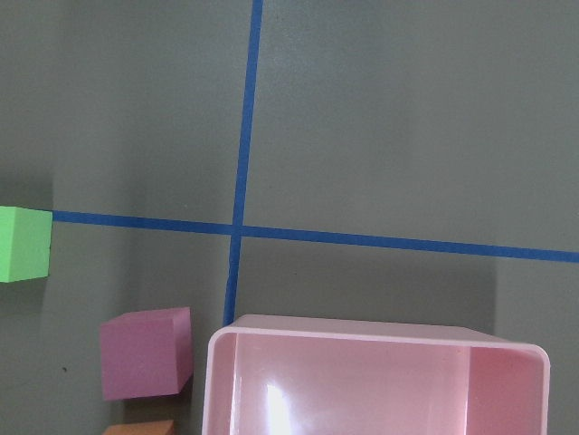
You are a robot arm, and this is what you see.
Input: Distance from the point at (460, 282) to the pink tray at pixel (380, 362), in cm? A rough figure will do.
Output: ~11 centimeters
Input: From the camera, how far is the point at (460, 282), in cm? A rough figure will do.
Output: 41 centimeters or so.
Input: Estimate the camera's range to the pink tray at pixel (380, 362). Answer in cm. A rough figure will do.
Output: Looks like 40 centimeters.
